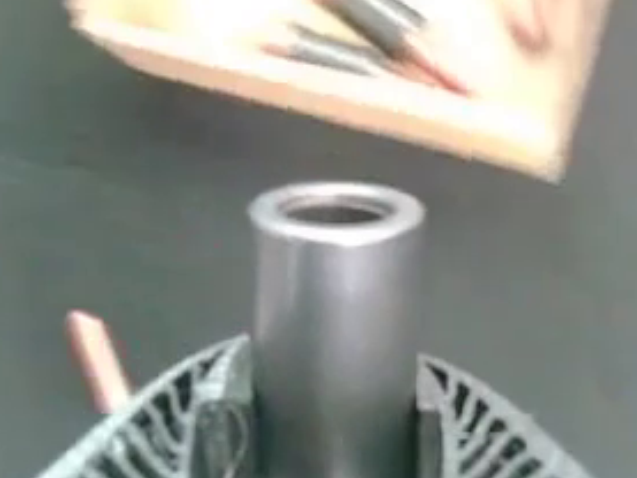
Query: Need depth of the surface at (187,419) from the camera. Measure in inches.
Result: about 4.6 in
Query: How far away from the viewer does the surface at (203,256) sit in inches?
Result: about 14.5 in
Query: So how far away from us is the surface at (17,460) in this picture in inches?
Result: about 14.5 in
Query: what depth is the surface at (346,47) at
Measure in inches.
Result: about 14.6 in
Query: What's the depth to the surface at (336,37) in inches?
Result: about 14.7 in
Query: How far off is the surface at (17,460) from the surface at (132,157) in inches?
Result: about 4.5 in
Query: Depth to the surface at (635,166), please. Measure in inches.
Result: about 13.3 in
